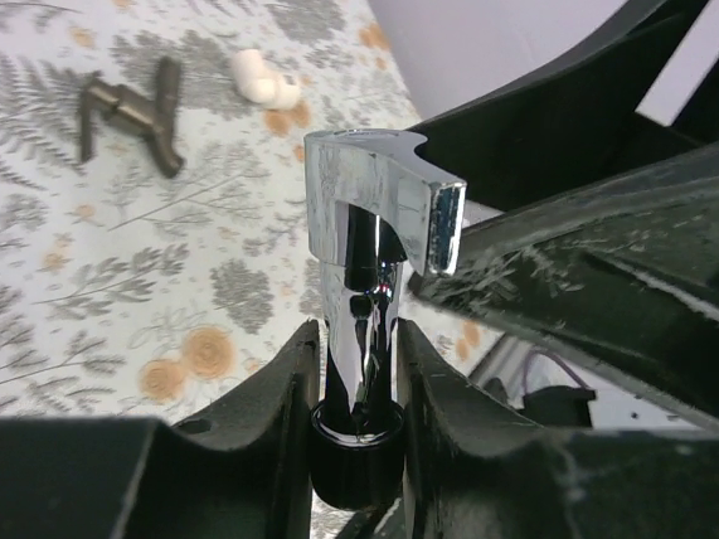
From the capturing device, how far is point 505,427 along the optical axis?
0.072 metres

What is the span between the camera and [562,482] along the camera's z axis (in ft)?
0.110

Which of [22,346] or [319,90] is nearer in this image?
[22,346]

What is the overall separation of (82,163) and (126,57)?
0.359 ft

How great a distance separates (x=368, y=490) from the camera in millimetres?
112

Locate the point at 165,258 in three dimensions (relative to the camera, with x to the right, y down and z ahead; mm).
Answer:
(-142, -8, 362)

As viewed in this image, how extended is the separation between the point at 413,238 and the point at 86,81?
36.3 cm

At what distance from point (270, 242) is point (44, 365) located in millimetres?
205

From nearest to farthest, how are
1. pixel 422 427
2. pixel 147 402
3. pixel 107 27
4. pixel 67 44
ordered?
pixel 422 427 → pixel 147 402 → pixel 67 44 → pixel 107 27

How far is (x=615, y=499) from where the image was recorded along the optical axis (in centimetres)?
3.0

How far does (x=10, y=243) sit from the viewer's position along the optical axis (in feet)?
0.958

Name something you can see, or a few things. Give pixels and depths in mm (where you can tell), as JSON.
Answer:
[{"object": "white elbow fitting", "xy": [266, 77], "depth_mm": 460}, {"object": "water faucet", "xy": [360, 251]}]

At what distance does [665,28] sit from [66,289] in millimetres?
330

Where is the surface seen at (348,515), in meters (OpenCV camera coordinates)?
(-0.010, 0.206, 0.410)

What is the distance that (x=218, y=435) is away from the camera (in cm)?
6.8

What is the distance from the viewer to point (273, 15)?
0.554m

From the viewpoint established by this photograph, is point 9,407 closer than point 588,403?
Yes

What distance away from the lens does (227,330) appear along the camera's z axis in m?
0.381
